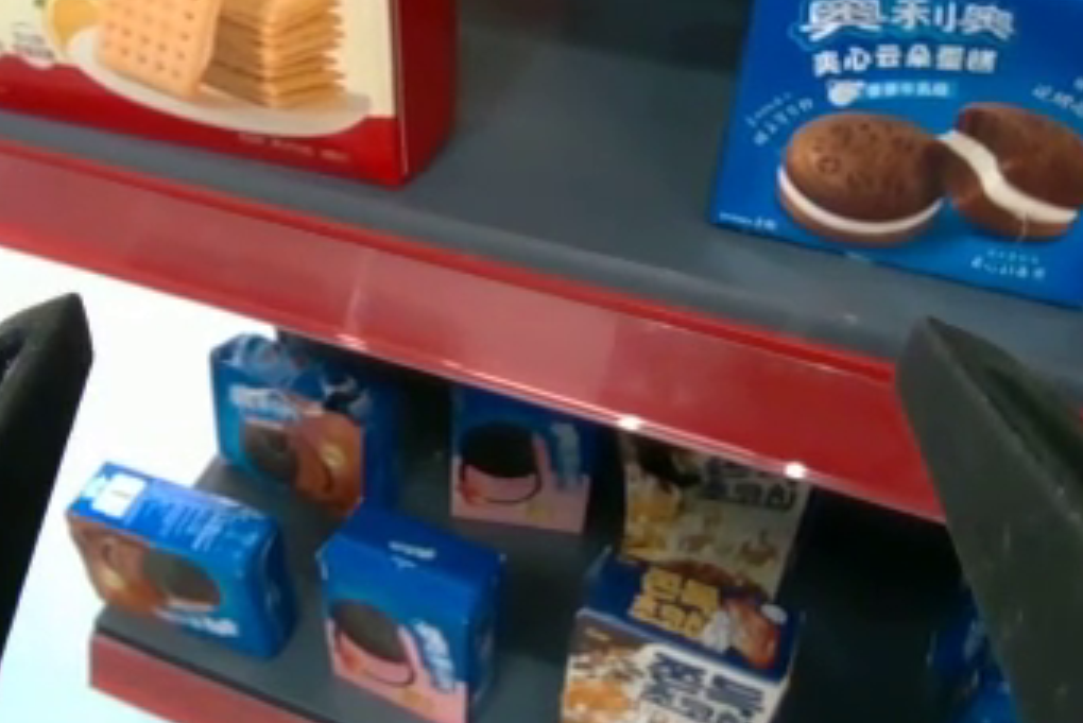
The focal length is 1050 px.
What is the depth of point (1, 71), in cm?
38.1
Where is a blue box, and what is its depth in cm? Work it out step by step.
Pixel: (179, 549)
Endpoints: (67, 514), (291, 596)
Size in the image = √((291 - 67)² + (596 - 514)²) = 239 px
Real size ≈ 15.2 cm
Depth = focal length · real size / size in the image = 1050 · 15.2 / 239 = 66.8 cm
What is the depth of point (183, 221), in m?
0.369
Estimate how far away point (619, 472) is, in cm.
75.7
